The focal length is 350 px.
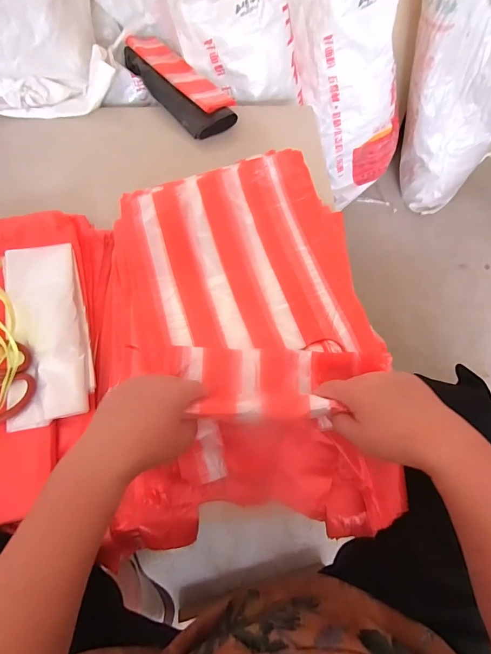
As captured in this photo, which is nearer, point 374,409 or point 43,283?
point 374,409

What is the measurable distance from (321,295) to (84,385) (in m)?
0.358

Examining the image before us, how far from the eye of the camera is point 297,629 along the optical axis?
0.369m

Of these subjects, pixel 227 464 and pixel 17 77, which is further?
pixel 17 77

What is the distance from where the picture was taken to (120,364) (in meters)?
0.501

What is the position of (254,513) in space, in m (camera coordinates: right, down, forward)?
(0.020, 0.427, 0.836)

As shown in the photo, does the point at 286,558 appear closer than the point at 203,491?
No

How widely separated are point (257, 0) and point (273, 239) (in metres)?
0.511

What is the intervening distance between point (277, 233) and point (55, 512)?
0.455 metres

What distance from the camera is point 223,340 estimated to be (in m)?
0.495

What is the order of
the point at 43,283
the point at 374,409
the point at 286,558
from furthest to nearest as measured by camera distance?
1. the point at 286,558
2. the point at 43,283
3. the point at 374,409

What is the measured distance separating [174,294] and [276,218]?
0.680 ft

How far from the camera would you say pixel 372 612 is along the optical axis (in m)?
0.402

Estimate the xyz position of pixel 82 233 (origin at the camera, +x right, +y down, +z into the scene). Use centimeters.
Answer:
(-26.8, -15.6, 57.4)

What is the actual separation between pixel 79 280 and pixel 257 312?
277 millimetres

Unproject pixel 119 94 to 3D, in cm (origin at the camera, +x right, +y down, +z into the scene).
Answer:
(-27.6, -51.3, 74.8)

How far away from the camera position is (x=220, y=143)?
719 mm

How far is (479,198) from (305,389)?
116.2 cm

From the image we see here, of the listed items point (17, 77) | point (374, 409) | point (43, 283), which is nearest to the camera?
point (374, 409)

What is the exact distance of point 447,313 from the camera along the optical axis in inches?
40.72

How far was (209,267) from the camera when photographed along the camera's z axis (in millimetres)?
548

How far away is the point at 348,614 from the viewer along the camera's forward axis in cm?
40.3

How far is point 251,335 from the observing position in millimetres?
502
